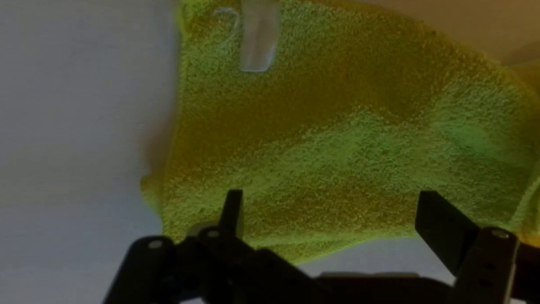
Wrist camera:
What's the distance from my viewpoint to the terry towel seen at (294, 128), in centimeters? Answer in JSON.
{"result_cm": 18.5}
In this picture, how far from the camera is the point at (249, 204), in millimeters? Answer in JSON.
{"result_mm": 196}
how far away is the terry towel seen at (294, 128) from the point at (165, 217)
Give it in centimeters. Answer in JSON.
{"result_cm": 9.4}
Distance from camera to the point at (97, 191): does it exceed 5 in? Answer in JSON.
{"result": true}
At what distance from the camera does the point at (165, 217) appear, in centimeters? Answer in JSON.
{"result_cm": 19.5}
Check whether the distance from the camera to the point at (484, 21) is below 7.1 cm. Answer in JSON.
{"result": false}
